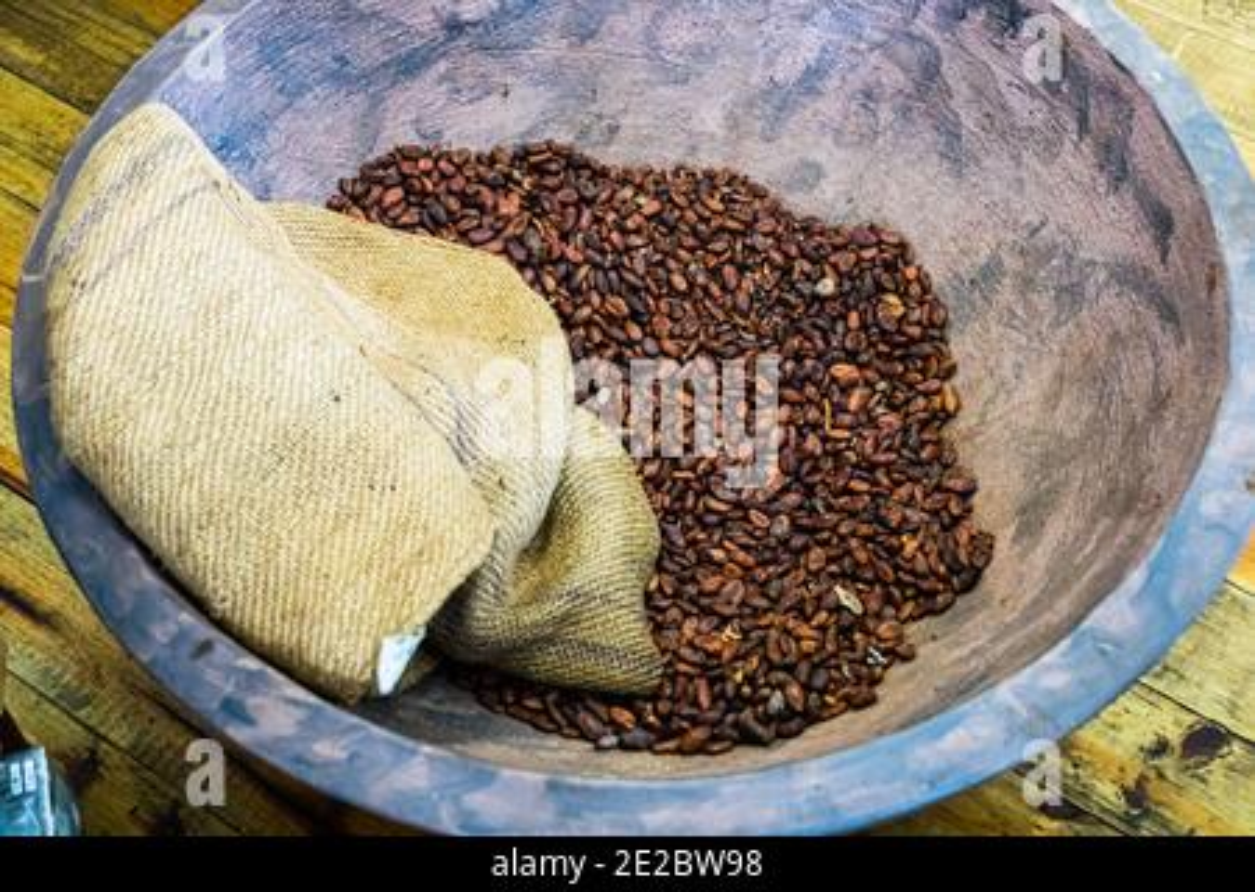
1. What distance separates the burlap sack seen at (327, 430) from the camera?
Approx. 1.77 m
